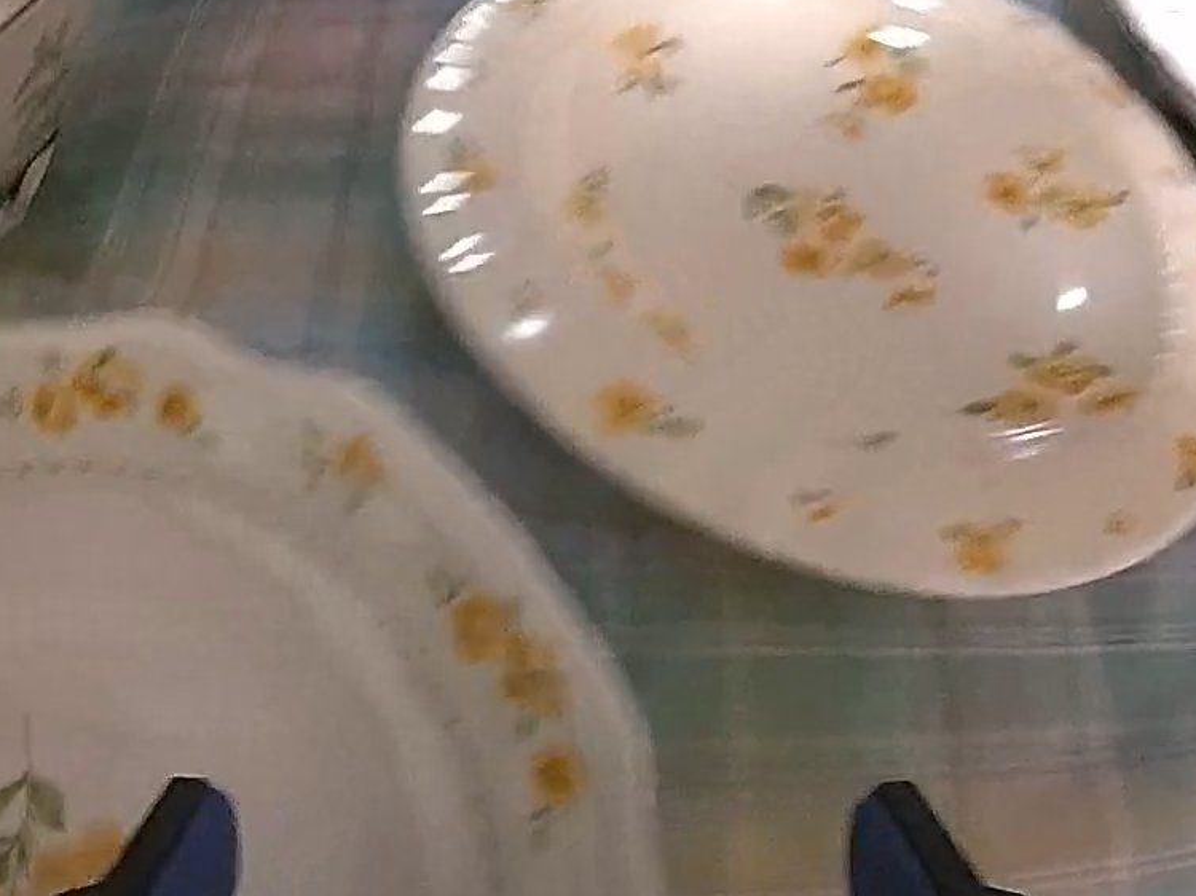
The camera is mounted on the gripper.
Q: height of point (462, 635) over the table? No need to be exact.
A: 3 centimeters
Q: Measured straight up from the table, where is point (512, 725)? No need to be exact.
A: 3 centimeters
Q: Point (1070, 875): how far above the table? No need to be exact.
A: 0 centimeters
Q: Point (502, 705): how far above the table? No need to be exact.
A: 3 centimeters
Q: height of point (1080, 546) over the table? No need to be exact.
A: 3 centimeters
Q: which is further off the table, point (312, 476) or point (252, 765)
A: Point (312, 476)
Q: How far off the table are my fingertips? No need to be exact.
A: 4 centimeters
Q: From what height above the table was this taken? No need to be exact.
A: 18 centimeters
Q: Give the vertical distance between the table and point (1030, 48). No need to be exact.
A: 3 centimeters
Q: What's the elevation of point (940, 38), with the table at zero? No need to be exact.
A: 2 centimeters
